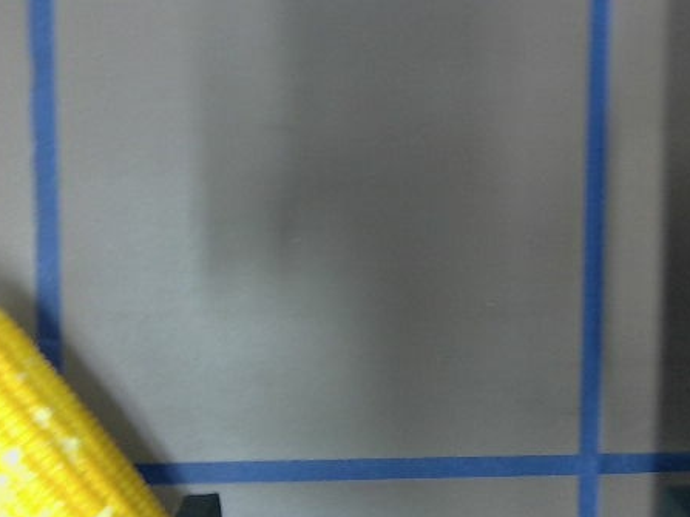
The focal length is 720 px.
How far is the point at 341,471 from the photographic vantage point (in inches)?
12.91

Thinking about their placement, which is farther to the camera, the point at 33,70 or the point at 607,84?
the point at 607,84

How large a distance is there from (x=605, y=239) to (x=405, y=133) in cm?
10.7

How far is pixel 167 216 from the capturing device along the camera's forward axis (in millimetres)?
311

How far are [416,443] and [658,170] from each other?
17.0 centimetres

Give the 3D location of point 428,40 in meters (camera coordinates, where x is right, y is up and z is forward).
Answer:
(0.037, 0.096, 0.312)

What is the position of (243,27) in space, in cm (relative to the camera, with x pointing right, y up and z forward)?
(-4.3, 9.8, 30.5)

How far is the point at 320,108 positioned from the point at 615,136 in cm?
13.6

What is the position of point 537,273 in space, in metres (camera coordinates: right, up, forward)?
(0.089, -0.007, 0.327)

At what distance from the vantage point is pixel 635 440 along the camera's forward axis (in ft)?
1.11

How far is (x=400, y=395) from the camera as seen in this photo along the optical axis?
0.33 m

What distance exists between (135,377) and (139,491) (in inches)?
1.92

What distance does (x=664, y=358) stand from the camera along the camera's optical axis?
0.34 m

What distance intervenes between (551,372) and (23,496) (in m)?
0.23

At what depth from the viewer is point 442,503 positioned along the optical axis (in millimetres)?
334

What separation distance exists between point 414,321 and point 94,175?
5.98 inches

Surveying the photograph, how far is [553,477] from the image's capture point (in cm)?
33.7

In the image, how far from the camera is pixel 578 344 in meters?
0.33

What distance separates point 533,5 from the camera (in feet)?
1.03

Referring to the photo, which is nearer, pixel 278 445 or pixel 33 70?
pixel 33 70
